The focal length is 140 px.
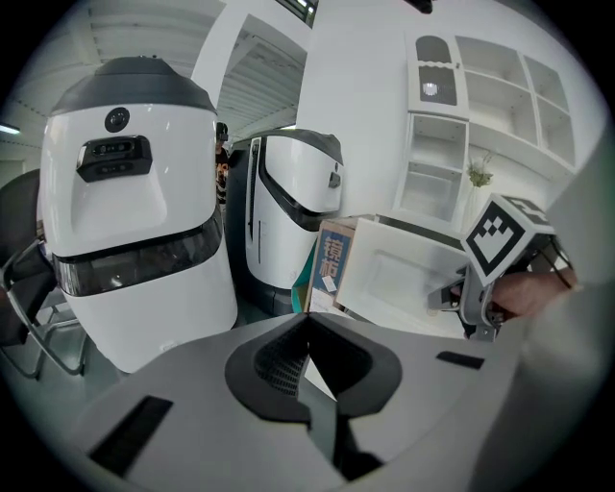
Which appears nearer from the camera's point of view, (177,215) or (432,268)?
(432,268)

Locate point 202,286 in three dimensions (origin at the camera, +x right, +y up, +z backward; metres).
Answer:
(-0.297, -0.119, -0.352)

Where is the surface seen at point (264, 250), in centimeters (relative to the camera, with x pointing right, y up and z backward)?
(-21.8, -2.7, -73.1)

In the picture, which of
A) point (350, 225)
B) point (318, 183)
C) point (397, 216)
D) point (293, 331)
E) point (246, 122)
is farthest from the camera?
point (246, 122)

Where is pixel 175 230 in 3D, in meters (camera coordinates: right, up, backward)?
(-0.298, 0.034, -0.263)

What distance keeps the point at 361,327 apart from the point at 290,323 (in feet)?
0.150

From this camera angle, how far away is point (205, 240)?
345 millimetres

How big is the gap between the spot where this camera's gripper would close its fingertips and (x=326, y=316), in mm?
15

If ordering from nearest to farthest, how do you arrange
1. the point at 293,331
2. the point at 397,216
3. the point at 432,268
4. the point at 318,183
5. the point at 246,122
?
the point at 293,331
the point at 432,268
the point at 397,216
the point at 318,183
the point at 246,122

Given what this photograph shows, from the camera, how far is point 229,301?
48.4 centimetres

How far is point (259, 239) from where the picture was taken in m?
0.729

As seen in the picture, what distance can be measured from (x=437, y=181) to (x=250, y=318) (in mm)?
1404

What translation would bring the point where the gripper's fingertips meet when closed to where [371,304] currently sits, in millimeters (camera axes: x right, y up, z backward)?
(126, -70, -167)

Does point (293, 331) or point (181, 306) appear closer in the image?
point (293, 331)

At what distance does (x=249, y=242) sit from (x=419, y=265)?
0.767 metres

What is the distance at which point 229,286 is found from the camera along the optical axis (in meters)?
0.489

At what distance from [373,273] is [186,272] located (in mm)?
434

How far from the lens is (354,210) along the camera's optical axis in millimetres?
1021

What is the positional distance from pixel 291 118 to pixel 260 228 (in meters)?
3.704

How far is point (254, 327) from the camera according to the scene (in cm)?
8.2

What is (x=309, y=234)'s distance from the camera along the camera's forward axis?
0.698 m

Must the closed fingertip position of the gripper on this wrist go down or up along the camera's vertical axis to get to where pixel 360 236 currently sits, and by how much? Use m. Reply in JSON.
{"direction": "up", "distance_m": 0.070}

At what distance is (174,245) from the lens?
0.271 meters

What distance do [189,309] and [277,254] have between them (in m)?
0.449

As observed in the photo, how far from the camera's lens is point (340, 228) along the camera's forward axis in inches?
17.90

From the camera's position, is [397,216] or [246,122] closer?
[397,216]

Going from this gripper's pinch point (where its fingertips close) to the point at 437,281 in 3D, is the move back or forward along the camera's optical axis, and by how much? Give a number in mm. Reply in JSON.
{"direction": "forward", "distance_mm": 84}
